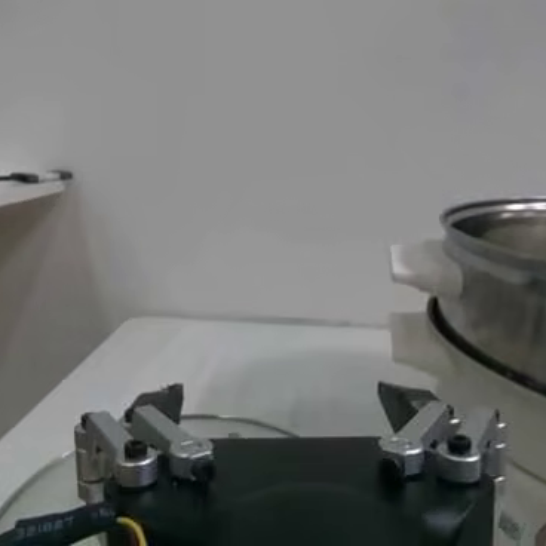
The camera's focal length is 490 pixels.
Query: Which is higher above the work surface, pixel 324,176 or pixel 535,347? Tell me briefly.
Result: The one that's higher is pixel 324,176.
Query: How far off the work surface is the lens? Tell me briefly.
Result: The camera is 29.5 centimeters above the work surface.
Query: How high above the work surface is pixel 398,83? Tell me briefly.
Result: Relative to the work surface, the height of pixel 398,83 is 32.9 centimeters.
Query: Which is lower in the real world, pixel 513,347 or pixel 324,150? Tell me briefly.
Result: The one that's lower is pixel 513,347.
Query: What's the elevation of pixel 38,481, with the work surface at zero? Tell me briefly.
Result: Relative to the work surface, the height of pixel 38,481 is 0.0 centimeters.
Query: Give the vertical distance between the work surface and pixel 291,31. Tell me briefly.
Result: Relative to the work surface, the height of pixel 291,31 is 39.1 centimeters.
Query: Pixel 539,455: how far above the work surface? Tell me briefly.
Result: Relative to the work surface, the height of pixel 539,455 is 11.3 centimeters.
